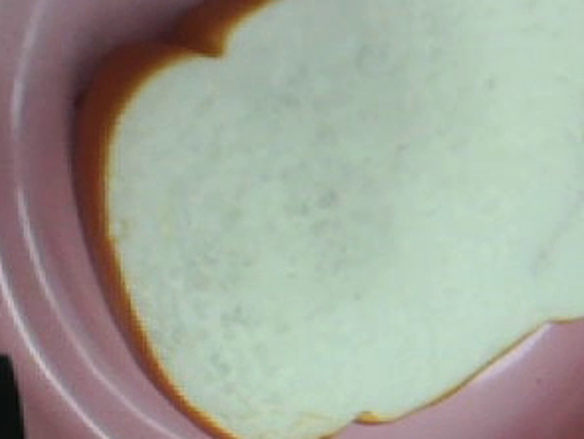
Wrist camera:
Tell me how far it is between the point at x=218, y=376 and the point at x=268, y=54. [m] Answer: 0.068 m
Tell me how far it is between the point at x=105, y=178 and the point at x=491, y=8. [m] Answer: 0.090 m
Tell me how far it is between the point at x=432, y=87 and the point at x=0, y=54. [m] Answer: 0.088 m
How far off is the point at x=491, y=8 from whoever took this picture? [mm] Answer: 210 mm
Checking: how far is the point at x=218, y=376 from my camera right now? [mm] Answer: 208 mm
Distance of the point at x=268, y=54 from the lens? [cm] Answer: 19.3 cm
